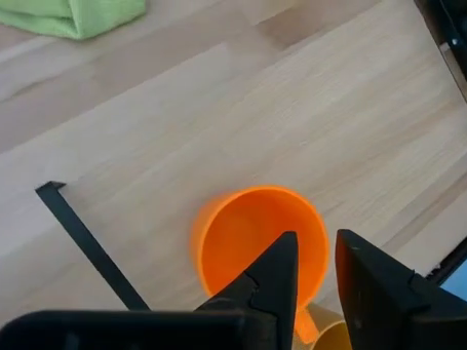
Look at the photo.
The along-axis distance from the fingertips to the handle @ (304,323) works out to 3.3 inches.
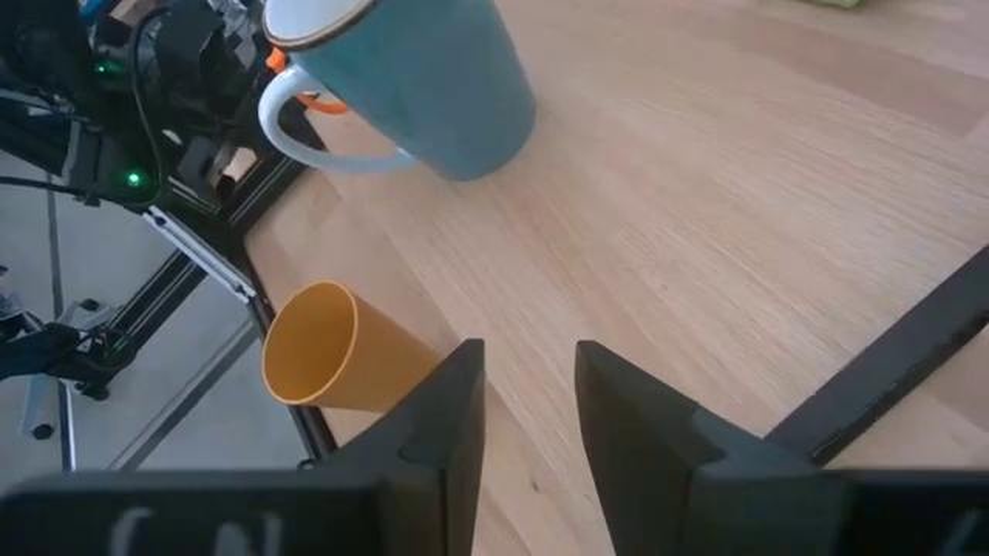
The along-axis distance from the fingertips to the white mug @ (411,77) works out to 5.5 inches.
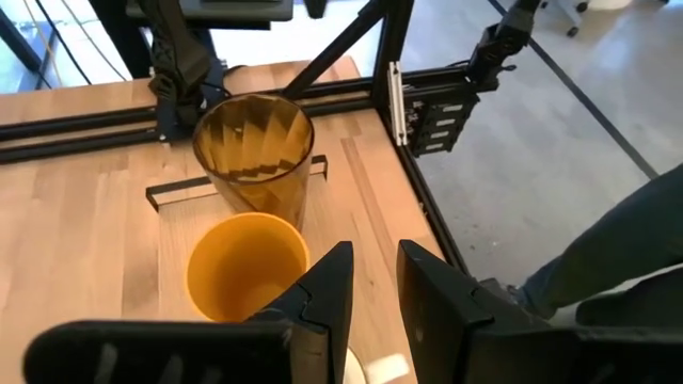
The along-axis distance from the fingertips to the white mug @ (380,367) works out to 10.0 inches.
